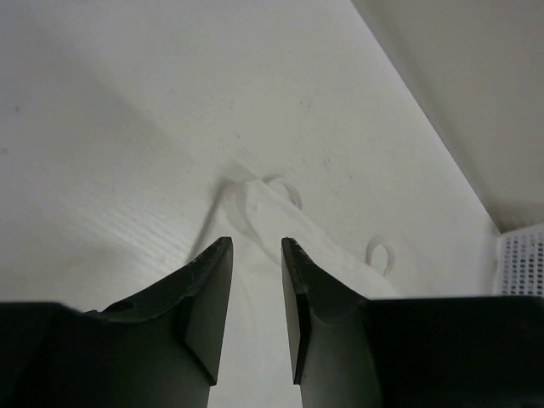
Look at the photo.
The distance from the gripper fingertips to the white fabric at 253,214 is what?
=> Around 127 millimeters, I'd say.
